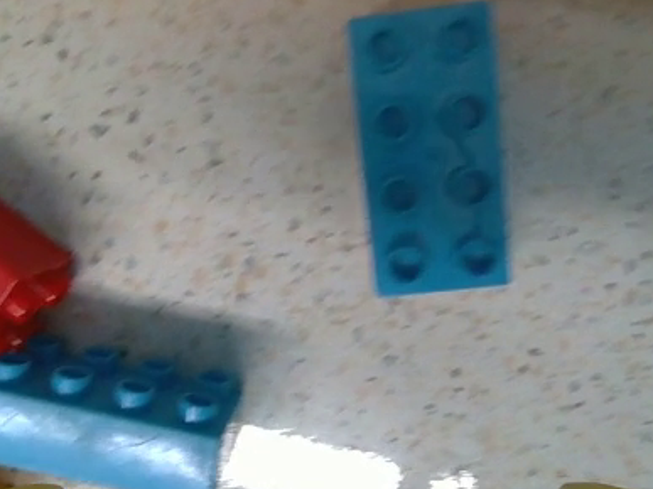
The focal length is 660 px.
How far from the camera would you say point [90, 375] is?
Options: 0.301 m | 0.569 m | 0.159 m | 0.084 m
0.159 m

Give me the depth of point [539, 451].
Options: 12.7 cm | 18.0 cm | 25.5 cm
18.0 cm

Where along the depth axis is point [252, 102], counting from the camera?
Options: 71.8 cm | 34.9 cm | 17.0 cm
17.0 cm

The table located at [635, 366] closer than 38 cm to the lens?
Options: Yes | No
Yes

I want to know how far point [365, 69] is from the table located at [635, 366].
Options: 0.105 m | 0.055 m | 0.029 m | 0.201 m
0.105 m

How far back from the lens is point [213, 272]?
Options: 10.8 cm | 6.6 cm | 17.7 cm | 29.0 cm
17.7 cm

